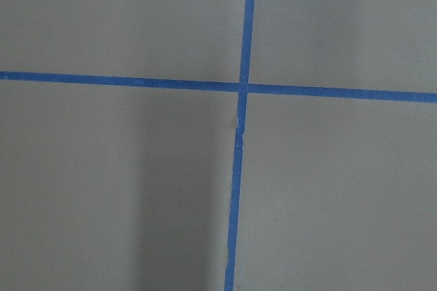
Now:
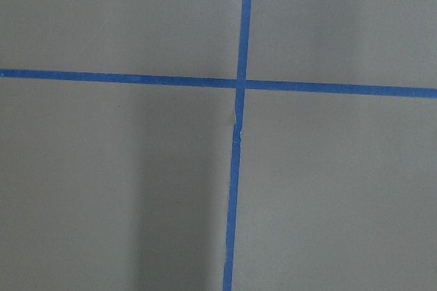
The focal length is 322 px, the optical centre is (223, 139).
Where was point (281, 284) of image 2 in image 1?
[282, 287]
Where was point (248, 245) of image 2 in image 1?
[250, 248]
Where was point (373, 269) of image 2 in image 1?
[374, 273]
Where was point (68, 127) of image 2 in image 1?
[71, 129]
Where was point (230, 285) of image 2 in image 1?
[231, 287]
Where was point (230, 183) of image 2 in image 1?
[232, 186]
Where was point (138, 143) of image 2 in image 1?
[140, 145]
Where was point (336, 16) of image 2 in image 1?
[339, 21]
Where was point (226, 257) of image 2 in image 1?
[227, 260]
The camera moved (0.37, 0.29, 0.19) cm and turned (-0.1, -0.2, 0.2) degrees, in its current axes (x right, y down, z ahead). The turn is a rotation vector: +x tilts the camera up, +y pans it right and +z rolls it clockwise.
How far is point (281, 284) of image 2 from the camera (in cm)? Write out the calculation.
Same point in image 1: (282, 287)
Lens distortion: small
Corrected for the turn = (282, 287) rotated by (0.1, 0.2, -0.2) degrees = (284, 286)
Parallax in x = 284 − 281 = 3 px, too small to triangulate
Estimated depth ≈ 36.9 cm
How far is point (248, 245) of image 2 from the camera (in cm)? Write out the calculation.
Same point in image 1: (250, 248)
Lens distortion: small
Corrected for the turn = (250, 248) rotated by (0.1, 0.2, -0.2) degrees = (251, 247)
Parallax in x = 251 − 248 = 3 px, too small to triangulate
Estimated depth ≈ 37.1 cm
